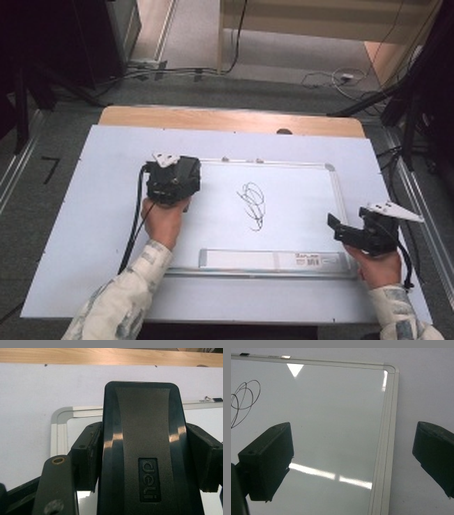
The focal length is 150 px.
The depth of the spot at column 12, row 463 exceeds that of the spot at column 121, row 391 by 6 cm.
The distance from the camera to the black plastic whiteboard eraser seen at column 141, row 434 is 8 cm.
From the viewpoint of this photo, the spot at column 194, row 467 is 8 cm away.
